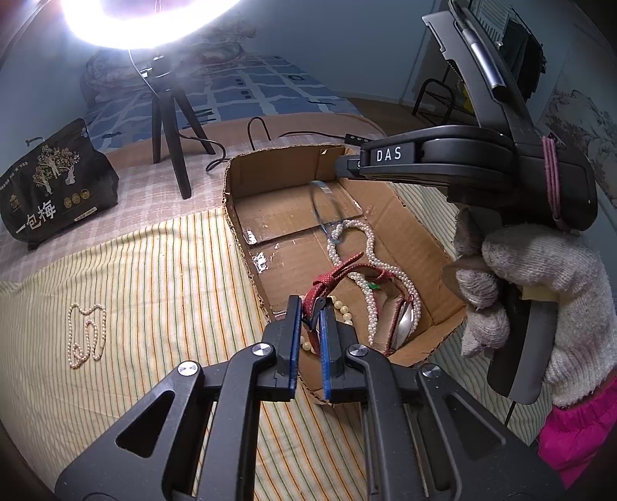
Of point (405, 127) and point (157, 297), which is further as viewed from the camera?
point (405, 127)

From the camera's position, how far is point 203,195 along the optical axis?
0.998ft

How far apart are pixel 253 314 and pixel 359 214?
18.6 cm

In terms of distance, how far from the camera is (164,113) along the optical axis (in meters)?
0.24

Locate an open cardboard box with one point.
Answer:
(237, 227)

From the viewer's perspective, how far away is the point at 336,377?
0.226ft

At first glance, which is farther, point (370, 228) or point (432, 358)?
point (370, 228)

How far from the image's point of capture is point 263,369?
0.235 feet

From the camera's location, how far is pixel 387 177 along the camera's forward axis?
0.351 ft

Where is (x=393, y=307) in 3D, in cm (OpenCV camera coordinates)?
(8.9, 6.7, 23.2)

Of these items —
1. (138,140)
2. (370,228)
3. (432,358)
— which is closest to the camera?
(432,358)

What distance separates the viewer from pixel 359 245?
0.28m

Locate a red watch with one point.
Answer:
[336,276]

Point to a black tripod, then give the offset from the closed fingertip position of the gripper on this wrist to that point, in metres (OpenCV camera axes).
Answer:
(170, 127), offset (-0.184, -0.188, 0.119)

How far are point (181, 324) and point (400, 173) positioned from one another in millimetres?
222

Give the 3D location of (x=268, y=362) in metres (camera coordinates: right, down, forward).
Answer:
(-0.014, 0.041, 0.073)

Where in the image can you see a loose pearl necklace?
[87, 335]

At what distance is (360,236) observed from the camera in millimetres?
287

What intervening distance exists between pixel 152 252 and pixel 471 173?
0.967 ft

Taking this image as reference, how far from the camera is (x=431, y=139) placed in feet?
0.25

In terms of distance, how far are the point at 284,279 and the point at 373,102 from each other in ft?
6.30

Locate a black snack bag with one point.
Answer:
[54,185]

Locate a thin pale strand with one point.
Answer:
(320, 208)
